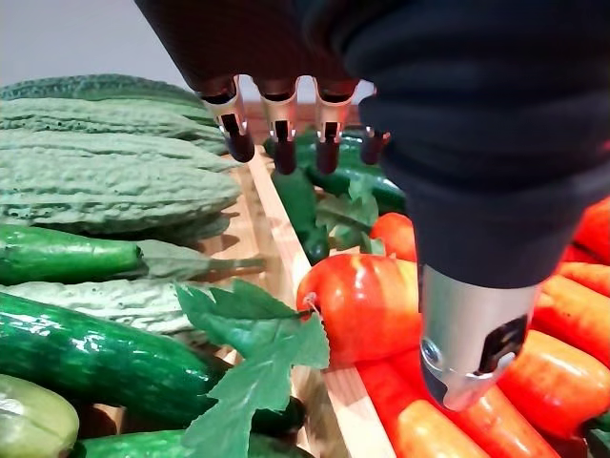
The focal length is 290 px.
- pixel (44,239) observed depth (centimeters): 17
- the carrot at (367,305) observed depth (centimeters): 13
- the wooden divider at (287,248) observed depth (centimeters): 21
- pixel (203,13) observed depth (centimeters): 7
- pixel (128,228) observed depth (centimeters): 21
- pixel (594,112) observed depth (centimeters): 4
